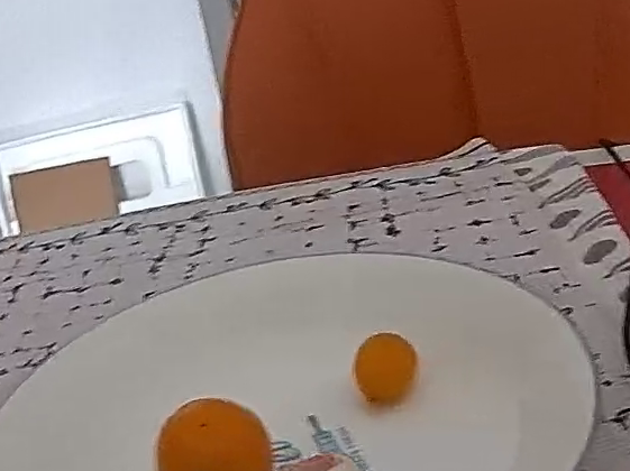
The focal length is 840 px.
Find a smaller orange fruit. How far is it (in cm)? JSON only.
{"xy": [384, 367], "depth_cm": 30.4}
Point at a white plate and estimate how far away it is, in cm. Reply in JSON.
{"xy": [496, 417], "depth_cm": 27.6}
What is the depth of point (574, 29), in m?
0.756
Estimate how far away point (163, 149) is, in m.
1.765
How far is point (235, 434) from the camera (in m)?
0.262
